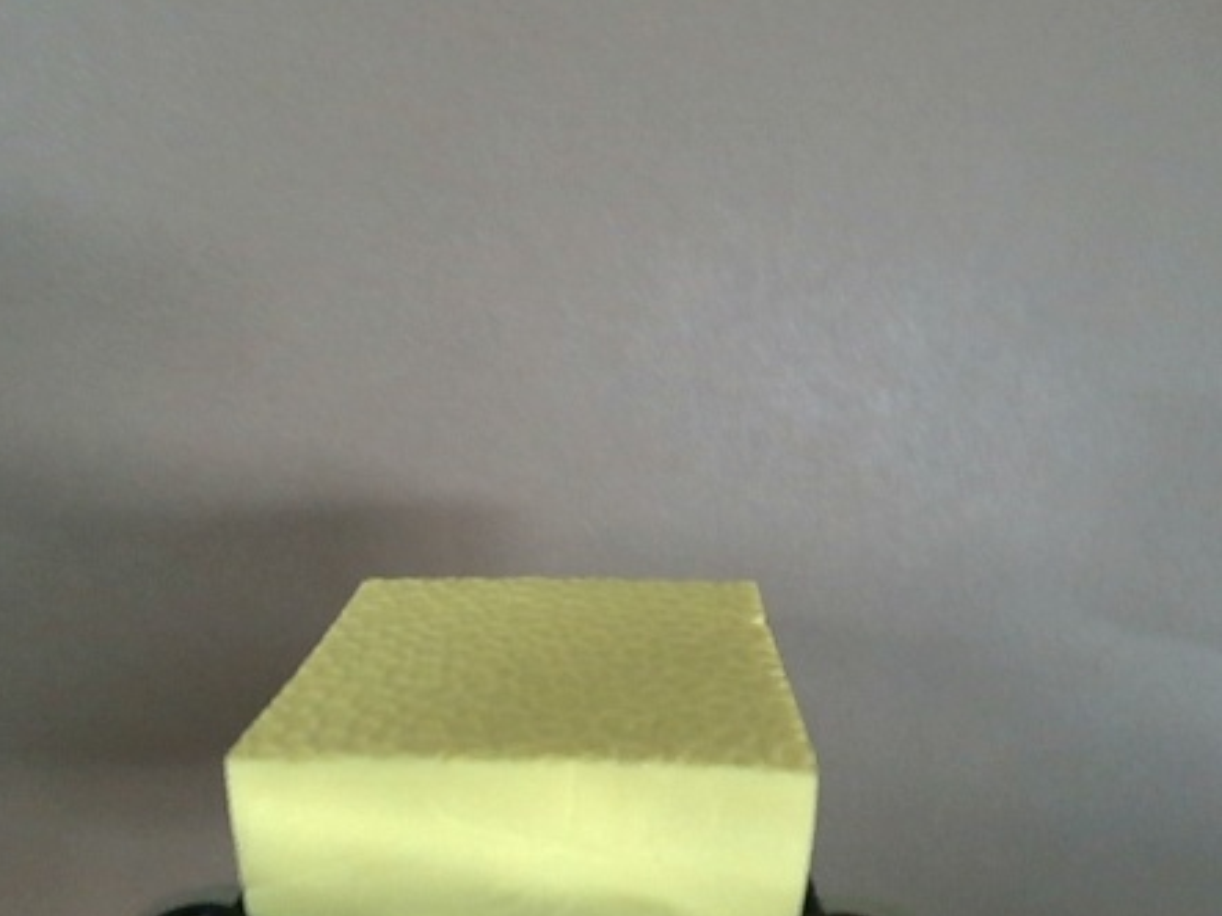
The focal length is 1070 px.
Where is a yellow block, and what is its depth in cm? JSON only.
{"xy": [525, 798], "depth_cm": 10.7}
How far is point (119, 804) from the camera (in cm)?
23.0
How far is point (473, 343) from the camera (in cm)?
23.3
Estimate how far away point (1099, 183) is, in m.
0.260
